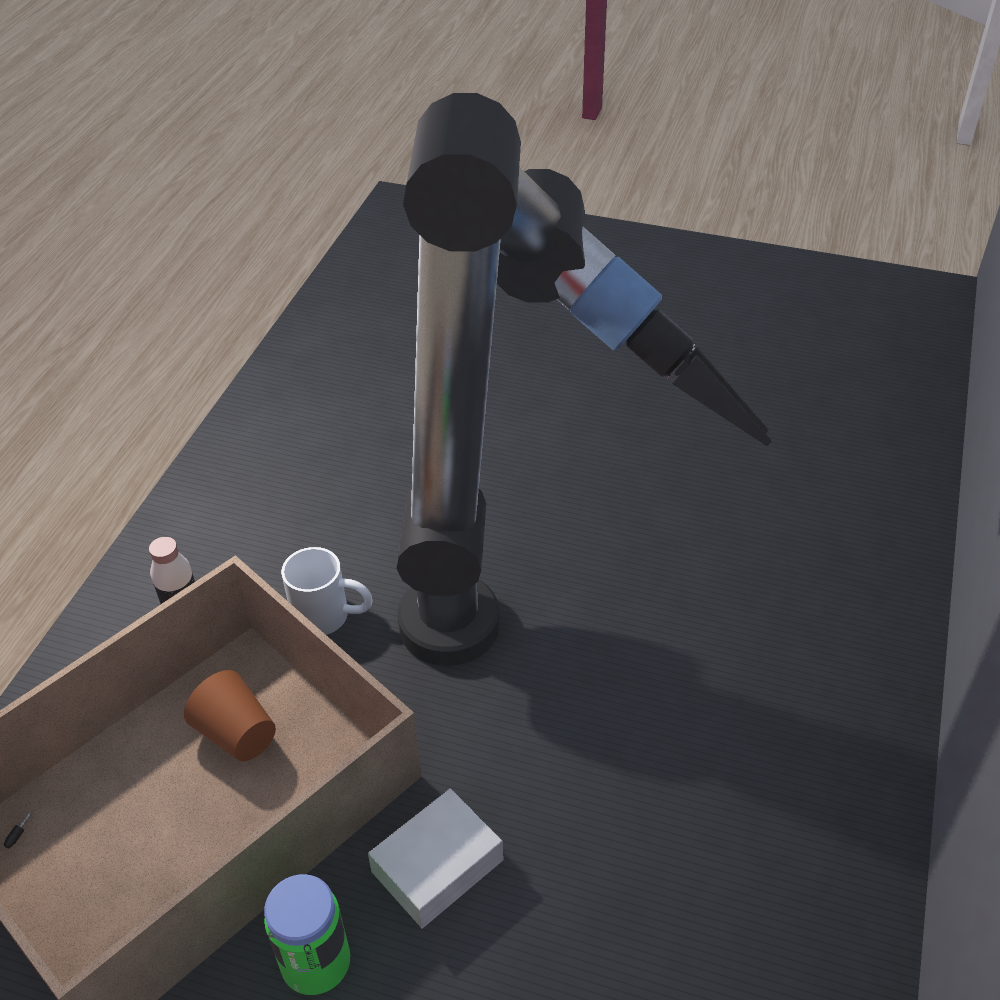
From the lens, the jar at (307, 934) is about 1.0 m away.
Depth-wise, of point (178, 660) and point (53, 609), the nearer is point (178, 660).
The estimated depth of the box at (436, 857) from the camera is 1.2 m.
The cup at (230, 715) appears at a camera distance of 1.3 m.
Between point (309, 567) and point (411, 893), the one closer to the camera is point (411, 893).
